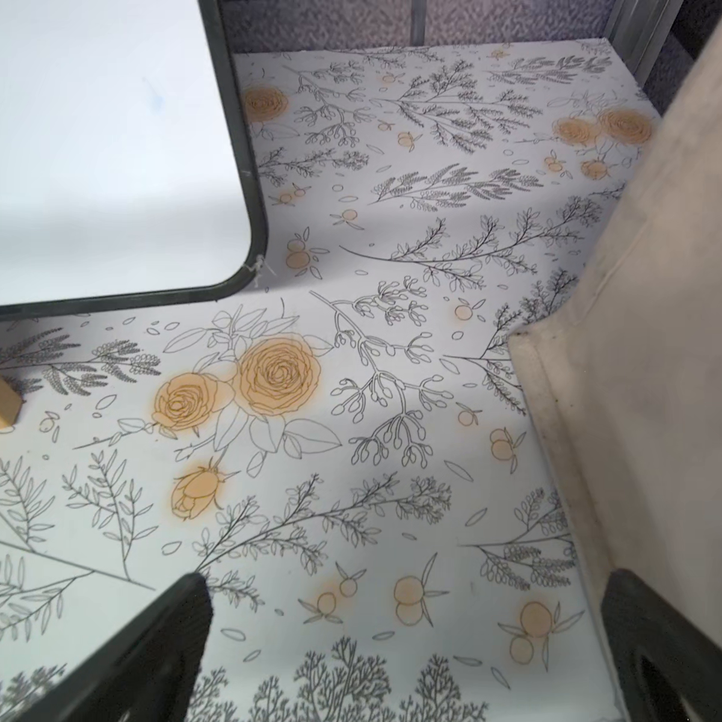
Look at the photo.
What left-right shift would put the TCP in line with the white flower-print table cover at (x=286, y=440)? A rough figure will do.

Looks like 5cm to the left.

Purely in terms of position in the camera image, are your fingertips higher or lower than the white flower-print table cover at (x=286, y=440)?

The fingertips are lower in the camera image.

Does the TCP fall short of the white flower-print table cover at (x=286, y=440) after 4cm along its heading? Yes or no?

yes

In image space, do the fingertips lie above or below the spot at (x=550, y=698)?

The fingertips appear above the spot at (x=550, y=698) in the photo.

